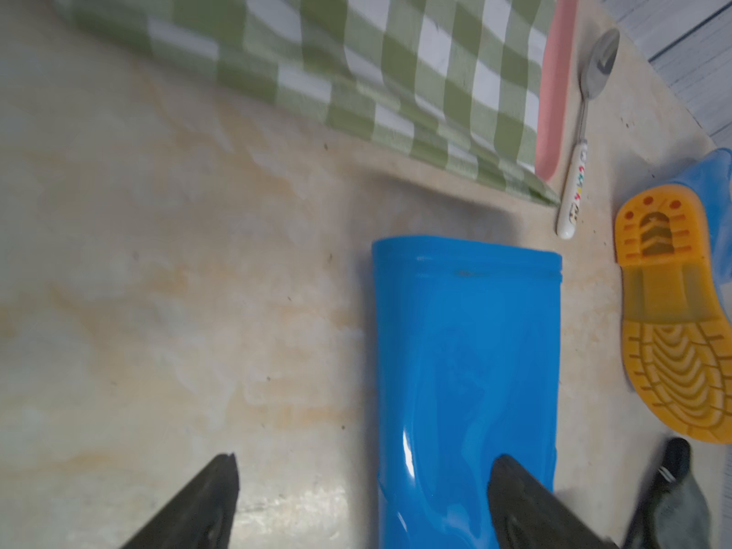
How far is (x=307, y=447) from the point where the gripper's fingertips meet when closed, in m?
0.08

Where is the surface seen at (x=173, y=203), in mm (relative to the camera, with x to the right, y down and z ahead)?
(-83, -28, 129)

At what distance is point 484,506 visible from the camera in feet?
0.56

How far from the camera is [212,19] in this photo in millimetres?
121

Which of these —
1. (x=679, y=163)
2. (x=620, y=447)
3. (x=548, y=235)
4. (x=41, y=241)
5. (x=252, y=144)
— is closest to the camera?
(x=41, y=241)

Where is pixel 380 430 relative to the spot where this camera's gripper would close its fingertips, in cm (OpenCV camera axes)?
(1.2, 2.3, 6.6)

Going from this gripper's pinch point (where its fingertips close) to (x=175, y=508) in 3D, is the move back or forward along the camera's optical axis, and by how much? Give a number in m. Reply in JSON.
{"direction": "back", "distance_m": 0.028}

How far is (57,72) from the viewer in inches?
4.28

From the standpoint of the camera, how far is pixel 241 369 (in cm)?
14.2

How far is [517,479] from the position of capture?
0.08m

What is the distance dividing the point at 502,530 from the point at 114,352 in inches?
5.78

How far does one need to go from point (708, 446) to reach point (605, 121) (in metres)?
0.51

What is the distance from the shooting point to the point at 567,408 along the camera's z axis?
286mm

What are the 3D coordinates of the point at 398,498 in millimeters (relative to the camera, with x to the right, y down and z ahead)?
(16, 105, 151)

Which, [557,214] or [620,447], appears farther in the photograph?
[620,447]

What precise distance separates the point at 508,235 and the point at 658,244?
0.583ft

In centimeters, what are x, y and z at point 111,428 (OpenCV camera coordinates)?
(-10.3, 5.8, 11.6)

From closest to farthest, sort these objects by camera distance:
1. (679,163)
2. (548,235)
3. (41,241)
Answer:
1. (41,241)
2. (548,235)
3. (679,163)

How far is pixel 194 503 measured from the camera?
68 mm

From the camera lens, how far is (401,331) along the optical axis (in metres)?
0.15

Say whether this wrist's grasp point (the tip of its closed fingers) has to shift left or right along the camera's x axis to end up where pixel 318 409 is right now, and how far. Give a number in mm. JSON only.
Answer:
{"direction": "left", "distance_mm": 21}

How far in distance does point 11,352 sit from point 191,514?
0.10 metres

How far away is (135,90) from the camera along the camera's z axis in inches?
4.77

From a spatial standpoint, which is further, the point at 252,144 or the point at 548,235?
the point at 548,235

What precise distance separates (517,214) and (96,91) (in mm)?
261

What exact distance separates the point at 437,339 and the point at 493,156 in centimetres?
11.5
